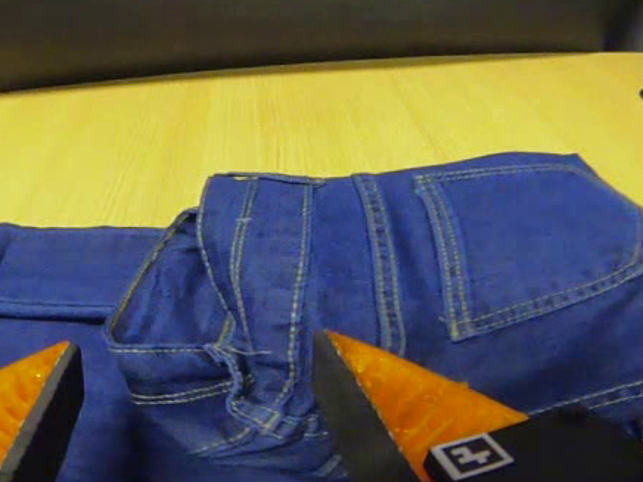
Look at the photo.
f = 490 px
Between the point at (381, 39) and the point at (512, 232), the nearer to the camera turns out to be the point at (512, 232).
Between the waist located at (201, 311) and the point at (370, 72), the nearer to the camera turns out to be the waist located at (201, 311).
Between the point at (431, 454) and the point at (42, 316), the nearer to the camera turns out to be the point at (431, 454).
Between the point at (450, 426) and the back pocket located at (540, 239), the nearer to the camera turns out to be the point at (450, 426).
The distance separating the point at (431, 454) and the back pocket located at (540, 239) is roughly 16.5 cm.
